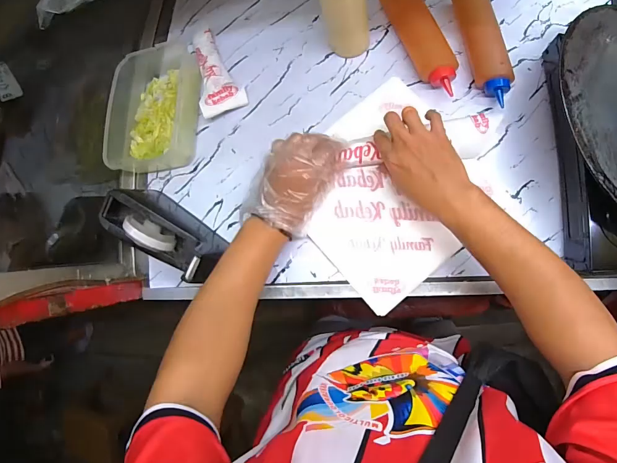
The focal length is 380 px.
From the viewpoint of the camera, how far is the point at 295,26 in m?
0.56

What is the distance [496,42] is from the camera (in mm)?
457

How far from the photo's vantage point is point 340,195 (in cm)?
53.6

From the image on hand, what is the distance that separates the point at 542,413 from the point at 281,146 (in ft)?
1.54

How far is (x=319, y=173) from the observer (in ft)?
1.51

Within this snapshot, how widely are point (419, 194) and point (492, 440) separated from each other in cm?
28.0

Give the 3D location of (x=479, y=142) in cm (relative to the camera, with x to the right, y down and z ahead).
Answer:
(24.1, -13.5, 49.9)

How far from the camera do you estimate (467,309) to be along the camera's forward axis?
96.6 centimetres

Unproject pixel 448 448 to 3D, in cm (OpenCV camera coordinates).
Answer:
(10.8, 17.4, 25.4)

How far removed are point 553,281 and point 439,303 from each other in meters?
0.67

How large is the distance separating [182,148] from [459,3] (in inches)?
19.00

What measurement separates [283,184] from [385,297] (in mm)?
208

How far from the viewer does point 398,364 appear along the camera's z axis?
387mm

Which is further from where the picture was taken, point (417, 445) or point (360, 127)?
point (360, 127)

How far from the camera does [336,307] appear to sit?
1.09 meters

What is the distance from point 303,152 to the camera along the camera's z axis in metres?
0.45

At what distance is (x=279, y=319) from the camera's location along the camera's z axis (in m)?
1.55

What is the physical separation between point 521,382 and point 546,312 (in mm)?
114

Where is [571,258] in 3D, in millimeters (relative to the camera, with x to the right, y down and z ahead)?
(371, 29, 445)
